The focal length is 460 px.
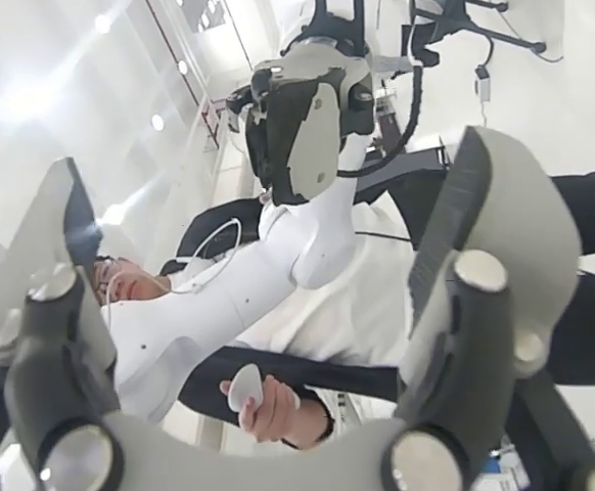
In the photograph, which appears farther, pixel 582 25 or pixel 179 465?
pixel 582 25

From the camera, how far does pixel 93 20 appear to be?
16.900 ft

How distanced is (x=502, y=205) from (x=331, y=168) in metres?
0.15

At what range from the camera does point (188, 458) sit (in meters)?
0.07

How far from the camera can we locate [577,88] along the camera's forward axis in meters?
0.47

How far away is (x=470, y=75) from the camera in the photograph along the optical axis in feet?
11.28

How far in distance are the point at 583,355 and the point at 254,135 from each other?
712 mm

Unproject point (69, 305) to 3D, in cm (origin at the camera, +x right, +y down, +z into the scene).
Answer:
(-4.3, 1.0, 8.5)

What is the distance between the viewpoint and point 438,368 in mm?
79

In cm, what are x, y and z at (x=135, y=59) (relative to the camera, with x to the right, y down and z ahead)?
(-226.5, -258.9, 575.1)

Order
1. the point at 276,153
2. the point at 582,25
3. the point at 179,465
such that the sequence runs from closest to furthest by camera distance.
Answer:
the point at 179,465 → the point at 276,153 → the point at 582,25

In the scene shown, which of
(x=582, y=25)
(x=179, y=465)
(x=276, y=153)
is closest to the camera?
(x=179, y=465)

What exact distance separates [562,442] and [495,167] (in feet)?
0.15

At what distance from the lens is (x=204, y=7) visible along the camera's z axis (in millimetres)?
6221

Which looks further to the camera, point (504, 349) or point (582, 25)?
point (582, 25)

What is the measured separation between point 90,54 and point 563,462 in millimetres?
6211

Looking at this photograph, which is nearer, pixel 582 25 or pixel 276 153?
pixel 276 153

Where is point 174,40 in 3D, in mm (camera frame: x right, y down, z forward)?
(-1909, -3170, 6369)

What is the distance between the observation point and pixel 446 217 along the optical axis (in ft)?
0.32

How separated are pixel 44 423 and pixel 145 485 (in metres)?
0.02

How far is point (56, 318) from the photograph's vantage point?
0.271 feet

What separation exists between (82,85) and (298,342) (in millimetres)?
5416

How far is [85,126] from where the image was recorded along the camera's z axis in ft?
16.65
